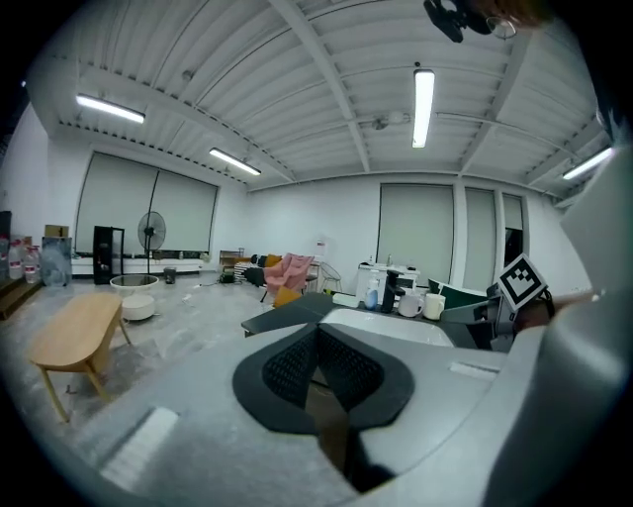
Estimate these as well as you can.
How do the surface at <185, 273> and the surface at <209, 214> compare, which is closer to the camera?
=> the surface at <185, 273>
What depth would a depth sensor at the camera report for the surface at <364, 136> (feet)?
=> about 6.8 ft
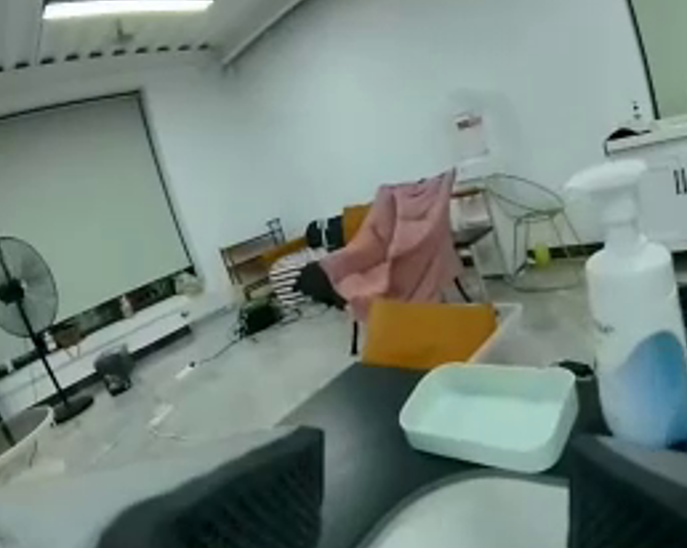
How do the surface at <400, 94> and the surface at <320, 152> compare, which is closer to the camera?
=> the surface at <400, 94>
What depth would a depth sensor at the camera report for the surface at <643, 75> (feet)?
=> about 5.9 ft
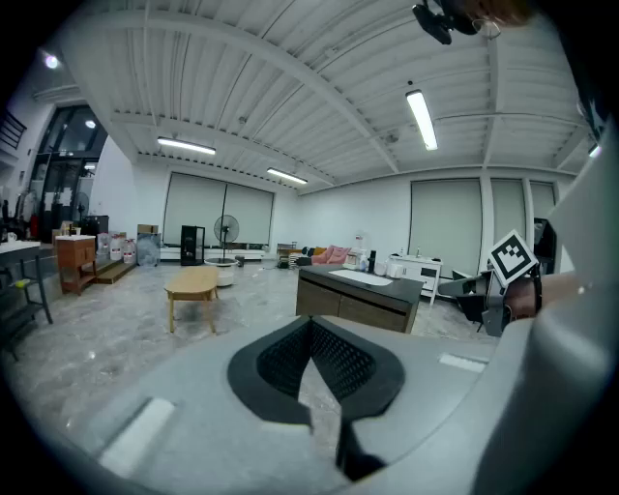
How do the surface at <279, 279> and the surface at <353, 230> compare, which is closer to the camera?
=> the surface at <279, 279>
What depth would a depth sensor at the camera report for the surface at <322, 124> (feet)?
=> about 6.6 ft
